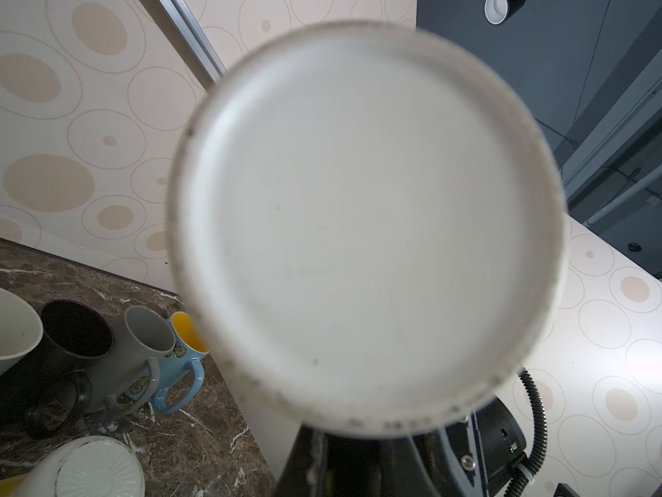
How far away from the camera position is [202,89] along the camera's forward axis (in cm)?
53.5

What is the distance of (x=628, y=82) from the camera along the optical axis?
187.2cm

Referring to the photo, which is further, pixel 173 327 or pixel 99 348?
pixel 173 327

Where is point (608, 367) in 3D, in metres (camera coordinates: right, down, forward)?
(0.618, 0.248, 0.572)

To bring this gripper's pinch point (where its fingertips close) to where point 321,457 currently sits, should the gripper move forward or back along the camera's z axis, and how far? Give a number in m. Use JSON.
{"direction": "back", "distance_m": 0.032}

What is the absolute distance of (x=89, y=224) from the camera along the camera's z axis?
1.884ft

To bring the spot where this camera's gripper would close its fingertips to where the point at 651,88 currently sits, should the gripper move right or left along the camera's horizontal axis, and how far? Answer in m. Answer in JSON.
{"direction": "right", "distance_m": 1.983}

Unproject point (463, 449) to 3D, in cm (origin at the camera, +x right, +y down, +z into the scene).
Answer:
(7.7, 10.9, 15.5)

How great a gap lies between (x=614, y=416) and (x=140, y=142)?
1077 mm

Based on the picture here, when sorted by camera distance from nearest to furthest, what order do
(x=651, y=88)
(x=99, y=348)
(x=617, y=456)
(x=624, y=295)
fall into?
(x=99, y=348) → (x=617, y=456) → (x=624, y=295) → (x=651, y=88)

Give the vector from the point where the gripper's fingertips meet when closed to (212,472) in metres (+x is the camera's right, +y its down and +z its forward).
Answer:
(-0.204, 0.303, 0.390)

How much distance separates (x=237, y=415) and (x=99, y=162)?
547mm

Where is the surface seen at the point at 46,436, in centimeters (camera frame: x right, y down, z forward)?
(-30.2, 18.8, 31.8)

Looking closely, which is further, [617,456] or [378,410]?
[617,456]

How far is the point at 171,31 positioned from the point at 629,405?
3.578 feet

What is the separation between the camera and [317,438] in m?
0.06

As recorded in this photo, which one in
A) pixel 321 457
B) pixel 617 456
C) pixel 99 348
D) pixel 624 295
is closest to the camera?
pixel 321 457

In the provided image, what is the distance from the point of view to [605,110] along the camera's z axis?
6.831 feet

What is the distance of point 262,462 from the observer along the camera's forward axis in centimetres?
59.9

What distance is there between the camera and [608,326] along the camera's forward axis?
0.60 m

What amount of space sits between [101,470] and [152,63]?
51.2cm

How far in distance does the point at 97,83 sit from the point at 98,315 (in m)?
0.33

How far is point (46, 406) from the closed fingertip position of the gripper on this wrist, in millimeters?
452

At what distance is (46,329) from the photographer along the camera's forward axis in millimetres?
350

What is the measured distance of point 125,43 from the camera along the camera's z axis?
43.4 centimetres

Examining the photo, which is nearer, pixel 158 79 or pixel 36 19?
pixel 36 19
